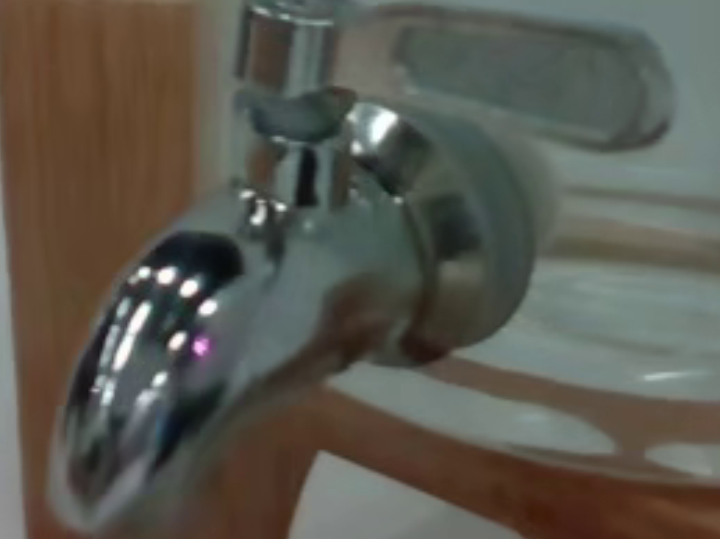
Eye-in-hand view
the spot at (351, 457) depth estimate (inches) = 9.3
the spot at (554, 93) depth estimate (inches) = 6.0
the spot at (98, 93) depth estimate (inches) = 10.7
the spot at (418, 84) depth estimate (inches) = 6.6
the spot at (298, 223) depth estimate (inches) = 7.3
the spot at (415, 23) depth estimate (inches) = 6.6
